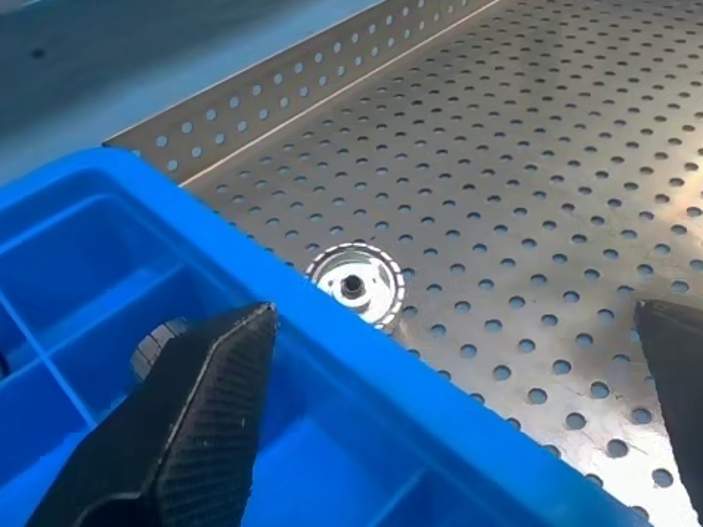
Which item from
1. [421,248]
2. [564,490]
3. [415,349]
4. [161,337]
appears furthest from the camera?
[421,248]

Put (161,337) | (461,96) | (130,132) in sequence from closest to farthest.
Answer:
(161,337), (130,132), (461,96)

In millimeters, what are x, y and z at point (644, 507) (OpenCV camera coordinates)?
(85, 71, 158)

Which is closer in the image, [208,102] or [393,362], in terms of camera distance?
[393,362]

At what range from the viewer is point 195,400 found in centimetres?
7.2

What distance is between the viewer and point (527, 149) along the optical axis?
290 mm

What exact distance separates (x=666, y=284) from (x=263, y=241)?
174 mm

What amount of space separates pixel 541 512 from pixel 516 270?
5.26 inches

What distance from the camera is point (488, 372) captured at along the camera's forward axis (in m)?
0.200

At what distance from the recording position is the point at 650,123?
0.951 ft

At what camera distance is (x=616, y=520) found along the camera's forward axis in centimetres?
10.7

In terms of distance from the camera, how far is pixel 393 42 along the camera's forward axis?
0.378 m

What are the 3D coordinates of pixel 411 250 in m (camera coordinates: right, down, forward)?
(0.027, -0.005, 0.251)

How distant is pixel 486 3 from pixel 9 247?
356mm

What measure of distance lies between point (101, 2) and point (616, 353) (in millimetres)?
535

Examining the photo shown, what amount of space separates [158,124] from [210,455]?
9.91 inches

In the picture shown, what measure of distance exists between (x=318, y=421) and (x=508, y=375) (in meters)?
0.068

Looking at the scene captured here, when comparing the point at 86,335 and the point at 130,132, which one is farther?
the point at 130,132

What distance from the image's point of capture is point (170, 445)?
0.215 feet

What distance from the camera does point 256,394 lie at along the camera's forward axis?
9.5cm

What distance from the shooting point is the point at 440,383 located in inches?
5.36

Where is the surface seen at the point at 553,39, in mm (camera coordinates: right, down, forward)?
(133, -148, 370)

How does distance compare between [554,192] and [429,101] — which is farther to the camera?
[429,101]
